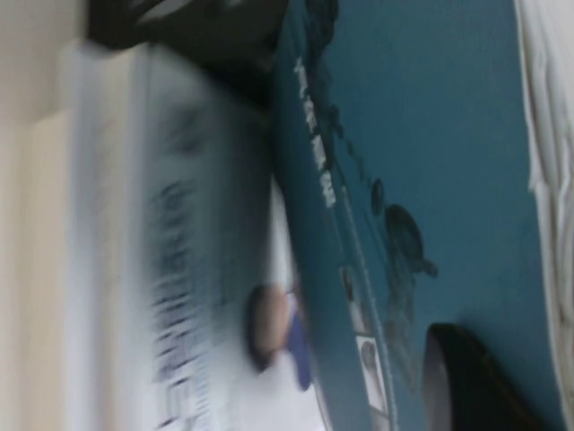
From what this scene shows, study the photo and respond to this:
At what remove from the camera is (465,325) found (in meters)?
0.11

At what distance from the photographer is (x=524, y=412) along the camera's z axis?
7.5 cm

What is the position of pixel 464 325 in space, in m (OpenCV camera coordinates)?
(0.036, 0.021, 0.109)

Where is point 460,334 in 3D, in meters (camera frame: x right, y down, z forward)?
(0.033, 0.021, 0.102)

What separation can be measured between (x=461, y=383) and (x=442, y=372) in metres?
0.01

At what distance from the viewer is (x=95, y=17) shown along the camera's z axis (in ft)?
0.90

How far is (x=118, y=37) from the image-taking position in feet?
0.88

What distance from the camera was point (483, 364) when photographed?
8.9 cm

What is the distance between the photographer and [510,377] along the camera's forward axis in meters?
0.09

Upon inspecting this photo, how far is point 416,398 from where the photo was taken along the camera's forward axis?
0.14 m

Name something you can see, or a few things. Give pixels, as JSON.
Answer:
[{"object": "dark teal back cover", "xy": [430, 135]}]

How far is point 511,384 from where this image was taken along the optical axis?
0.276ft
